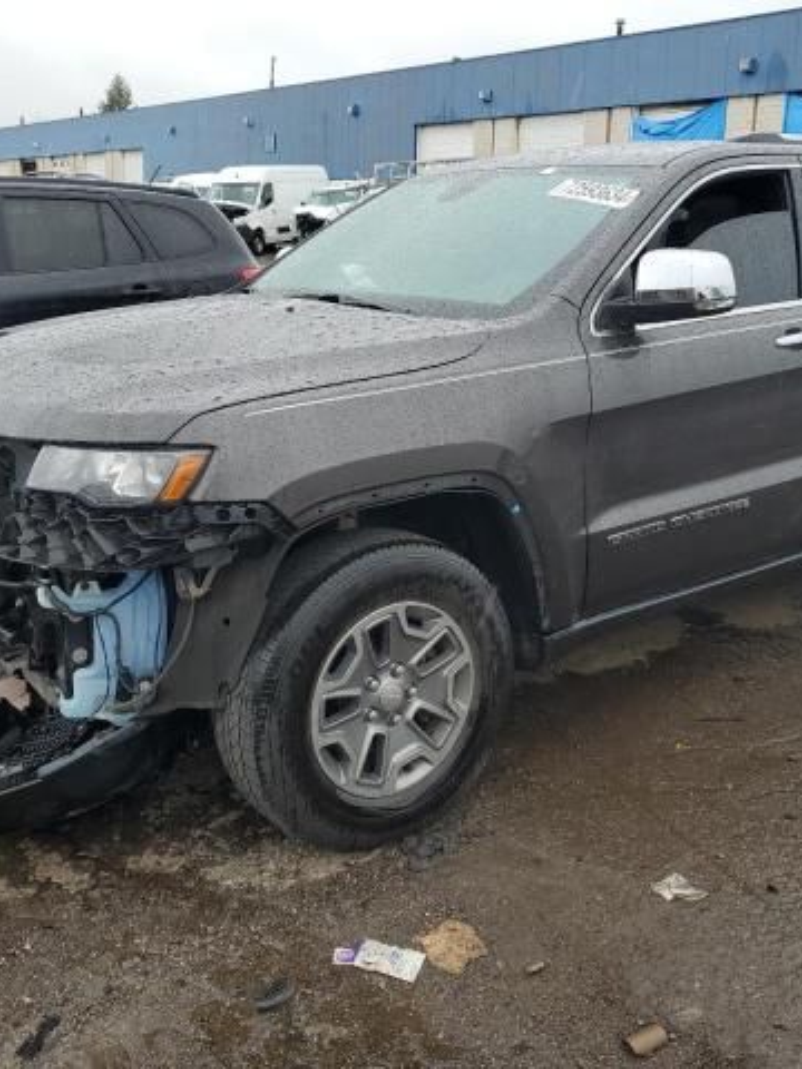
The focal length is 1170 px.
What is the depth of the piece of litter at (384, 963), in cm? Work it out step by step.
Edge pixels: (334, 948), (421, 970)
Physical span ≈ 20.4 cm
Span in pixels = √((421 − 334)² + (970 − 948)²) = 90 px
Depth = focal length × physical span ÷ span in pixels = 1170 × 20.4 ÷ 90 = 265.2 cm
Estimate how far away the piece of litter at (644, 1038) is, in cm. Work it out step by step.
Edge pixels: (629, 1052), (666, 1028)
Physical span ≈ 9.0 cm
Span in pixels = √((666 − 629)² + (1052 − 1028)²) = 44 px
Depth = focal length × physical span ÷ span in pixels = 1170 × 9.0 ÷ 44 = 239.3 cm
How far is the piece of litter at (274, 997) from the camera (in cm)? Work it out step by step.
Edge pixels: (254, 1005), (294, 985)
Physical span ≈ 9.7 cm
Span in pixels = √((294 − 254)² + (1005 − 985)²) = 45 px
Depth = focal length × physical span ÷ span in pixels = 1170 × 9.7 ÷ 45 = 252.2 cm
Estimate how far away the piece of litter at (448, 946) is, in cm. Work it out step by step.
Edge pixels: (428, 964), (475, 928)
Physical span ≈ 13.6 cm
Span in pixels = √((475 − 428)² + (964 − 928)²) = 59 px
Depth = focal length × physical span ÷ span in pixels = 1170 × 13.6 ÷ 59 = 269.7 cm
